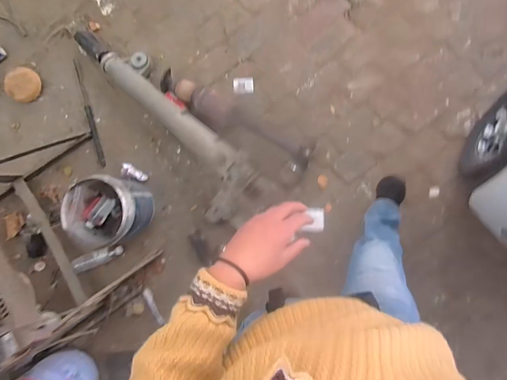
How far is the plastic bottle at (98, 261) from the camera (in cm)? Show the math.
Edges: (72, 268), (123, 247)
True size: about 23.4 cm
Apparent size = sqrt((123 - 72)^2 + (268 - 247)^2) = 55 px
Focal length: about 350 px
Distance = focal length * true size / apparent size = 350 * 23.4 / 55 = 148.9 cm
